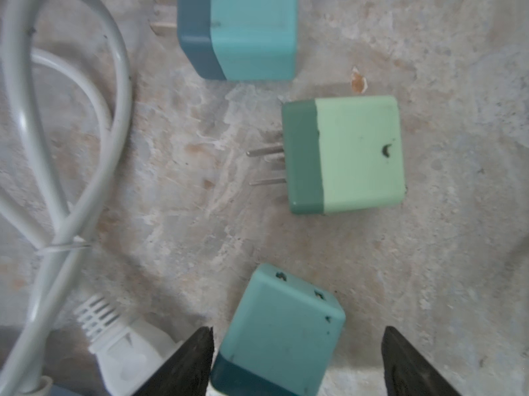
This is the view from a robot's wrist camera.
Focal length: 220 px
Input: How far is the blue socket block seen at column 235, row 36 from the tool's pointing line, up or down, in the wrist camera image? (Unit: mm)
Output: 105 mm up
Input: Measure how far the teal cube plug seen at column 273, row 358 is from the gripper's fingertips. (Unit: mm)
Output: ~11 mm
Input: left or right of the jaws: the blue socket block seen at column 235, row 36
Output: left
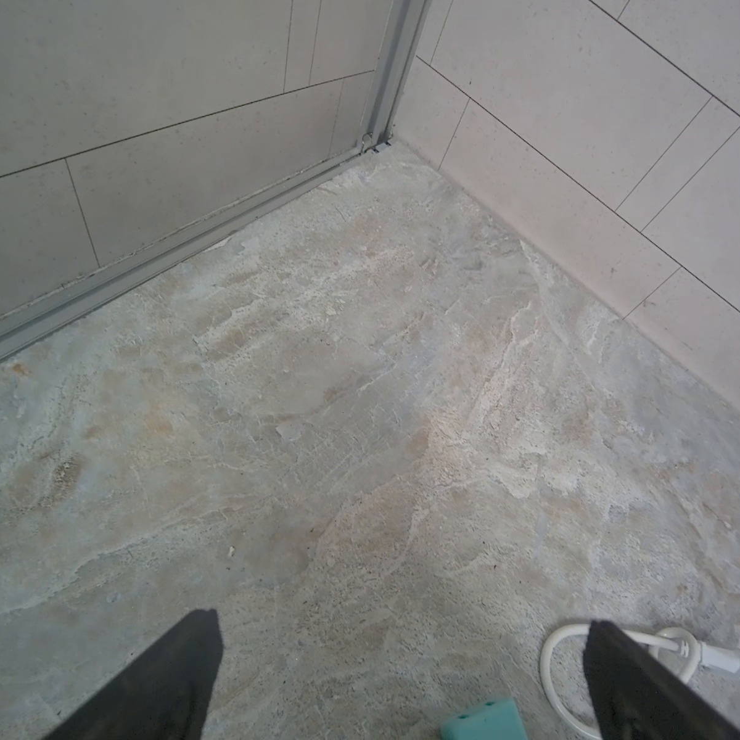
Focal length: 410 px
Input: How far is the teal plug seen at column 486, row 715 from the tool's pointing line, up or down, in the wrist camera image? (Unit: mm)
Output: 153 mm down
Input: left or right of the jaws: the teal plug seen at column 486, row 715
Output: right
